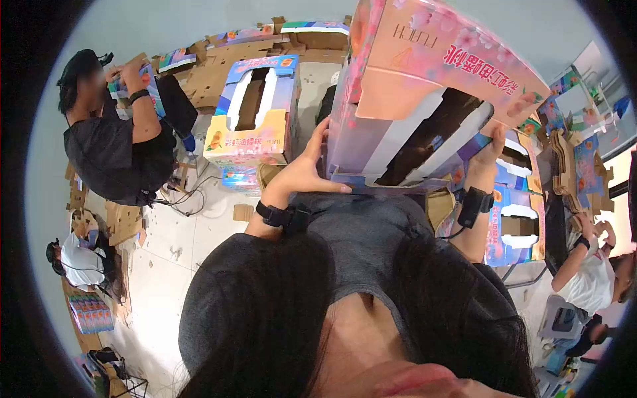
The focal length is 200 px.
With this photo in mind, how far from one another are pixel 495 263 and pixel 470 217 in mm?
318

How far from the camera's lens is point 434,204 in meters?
0.516

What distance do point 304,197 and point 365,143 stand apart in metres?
0.213

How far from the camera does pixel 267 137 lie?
496 millimetres

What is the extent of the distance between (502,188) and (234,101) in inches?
35.03

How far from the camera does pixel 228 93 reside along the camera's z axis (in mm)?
538

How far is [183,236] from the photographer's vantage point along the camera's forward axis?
879mm

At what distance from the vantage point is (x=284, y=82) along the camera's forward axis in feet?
1.809

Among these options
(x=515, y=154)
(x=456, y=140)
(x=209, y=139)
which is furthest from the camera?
(x=515, y=154)

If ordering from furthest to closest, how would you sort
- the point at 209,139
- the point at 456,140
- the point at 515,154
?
the point at 515,154, the point at 209,139, the point at 456,140

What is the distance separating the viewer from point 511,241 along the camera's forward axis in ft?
1.463

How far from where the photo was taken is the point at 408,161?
446 millimetres

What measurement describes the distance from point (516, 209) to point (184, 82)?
7.094 feet

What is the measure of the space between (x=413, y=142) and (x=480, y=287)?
32.8cm

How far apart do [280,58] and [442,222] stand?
0.730m

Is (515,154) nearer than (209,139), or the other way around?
(209,139)

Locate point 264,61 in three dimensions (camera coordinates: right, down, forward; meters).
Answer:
(-0.247, -0.473, 0.566)

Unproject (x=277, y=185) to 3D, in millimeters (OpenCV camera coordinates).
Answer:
(-100, -19, 347)

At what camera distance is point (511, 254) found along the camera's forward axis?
437 mm

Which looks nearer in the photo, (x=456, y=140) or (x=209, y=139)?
(x=456, y=140)

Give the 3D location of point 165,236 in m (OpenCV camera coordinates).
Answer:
(-0.988, 0.234, 0.863)

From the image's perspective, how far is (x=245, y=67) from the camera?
553 millimetres
